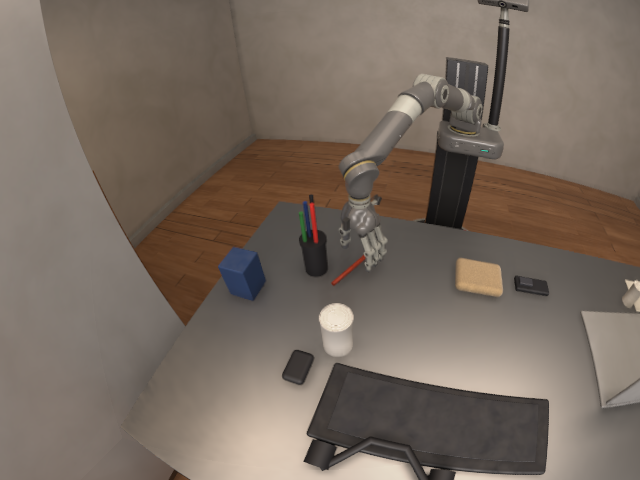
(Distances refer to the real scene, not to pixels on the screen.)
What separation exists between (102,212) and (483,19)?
131.92 inches

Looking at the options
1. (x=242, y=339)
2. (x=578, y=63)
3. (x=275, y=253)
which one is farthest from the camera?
(x=578, y=63)

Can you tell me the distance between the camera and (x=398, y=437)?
51.1 cm

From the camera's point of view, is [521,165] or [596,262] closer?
[596,262]

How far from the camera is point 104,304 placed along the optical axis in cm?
67.9

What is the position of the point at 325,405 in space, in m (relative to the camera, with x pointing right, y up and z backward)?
(0.012, -0.375, -0.591)

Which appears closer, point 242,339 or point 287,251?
point 242,339

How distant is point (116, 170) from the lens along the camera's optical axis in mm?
2040

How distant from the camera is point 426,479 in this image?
1.373ft

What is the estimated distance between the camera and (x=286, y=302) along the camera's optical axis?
0.849m

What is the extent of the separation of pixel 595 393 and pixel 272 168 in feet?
10.635

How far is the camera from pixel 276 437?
55.2cm

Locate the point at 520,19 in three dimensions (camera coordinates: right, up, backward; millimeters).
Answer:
(1988, 2186, -1820)

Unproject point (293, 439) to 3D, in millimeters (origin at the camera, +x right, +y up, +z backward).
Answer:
(-59, -446, -548)

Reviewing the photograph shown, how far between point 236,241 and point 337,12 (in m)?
2.610

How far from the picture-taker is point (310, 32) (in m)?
2.726

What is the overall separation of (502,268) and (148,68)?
2994 millimetres

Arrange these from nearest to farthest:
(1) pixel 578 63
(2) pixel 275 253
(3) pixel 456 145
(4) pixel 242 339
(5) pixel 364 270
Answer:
(4) pixel 242 339 < (5) pixel 364 270 < (2) pixel 275 253 < (3) pixel 456 145 < (1) pixel 578 63

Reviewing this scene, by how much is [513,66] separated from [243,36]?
3149 millimetres

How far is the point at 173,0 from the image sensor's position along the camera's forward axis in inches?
76.78

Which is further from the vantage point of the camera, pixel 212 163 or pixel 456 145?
pixel 212 163

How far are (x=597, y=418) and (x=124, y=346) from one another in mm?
1416

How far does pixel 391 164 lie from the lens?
119.44 inches
